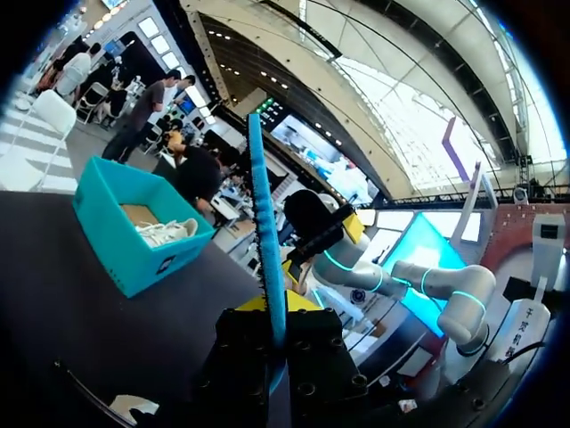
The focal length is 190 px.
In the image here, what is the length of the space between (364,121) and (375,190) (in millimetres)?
2627

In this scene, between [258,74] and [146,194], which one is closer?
[146,194]

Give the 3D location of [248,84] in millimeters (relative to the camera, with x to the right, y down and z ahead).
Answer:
(-1460, -5769, 6528)

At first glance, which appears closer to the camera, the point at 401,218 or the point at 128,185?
the point at 128,185

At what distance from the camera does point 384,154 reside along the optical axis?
520.2 centimetres

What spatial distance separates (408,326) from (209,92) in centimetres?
916.6

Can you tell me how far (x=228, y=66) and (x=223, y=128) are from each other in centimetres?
298.6

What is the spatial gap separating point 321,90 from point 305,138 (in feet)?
7.21

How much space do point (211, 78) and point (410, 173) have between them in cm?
835.0

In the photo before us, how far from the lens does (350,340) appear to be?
1.63 meters

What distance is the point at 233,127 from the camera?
22.161 feet

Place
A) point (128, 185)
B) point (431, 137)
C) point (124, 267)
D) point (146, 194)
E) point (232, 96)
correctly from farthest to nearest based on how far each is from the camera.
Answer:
point (232, 96) > point (431, 137) > point (146, 194) > point (128, 185) > point (124, 267)

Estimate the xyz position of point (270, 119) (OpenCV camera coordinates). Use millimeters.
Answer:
(-493, -3863, 6682)

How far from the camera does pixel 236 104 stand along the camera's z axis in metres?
6.74

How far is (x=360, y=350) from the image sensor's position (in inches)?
58.95

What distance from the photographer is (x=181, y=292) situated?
1.377 ft

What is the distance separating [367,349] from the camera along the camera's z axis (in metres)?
1.48

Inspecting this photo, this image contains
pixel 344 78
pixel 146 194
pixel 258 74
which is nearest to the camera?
pixel 146 194

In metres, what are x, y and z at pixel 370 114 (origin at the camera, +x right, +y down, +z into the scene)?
(2.689, -3.202, 4.730)

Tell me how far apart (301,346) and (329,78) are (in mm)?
6546

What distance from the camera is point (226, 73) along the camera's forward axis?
613.8 centimetres

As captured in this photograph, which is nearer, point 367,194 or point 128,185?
point 128,185

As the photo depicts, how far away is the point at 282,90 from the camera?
230.81 inches
